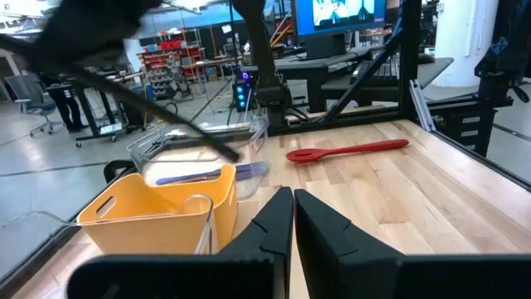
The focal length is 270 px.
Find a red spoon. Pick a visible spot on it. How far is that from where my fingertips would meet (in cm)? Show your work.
Where the fingertips would meet: at (292, 197), depth ≈ 11.0 cm
Red spoon: at (309, 154), depth ≈ 57.9 cm
Forward = object depth - fingertip depth = 57.9 - 11.0 = 46.9 cm
Right of the fingertips ≈ 7.8 cm
Down from the fingertips ≈ -1.0 cm
Total distance = sqrt(forward^2 + right^2 + down^2) = sqrt(46.9^2 + 7.8^2 + (-1.0)^2) = 47.6 cm
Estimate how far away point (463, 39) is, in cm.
283.7
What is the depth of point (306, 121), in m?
0.76
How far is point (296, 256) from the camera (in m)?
0.33
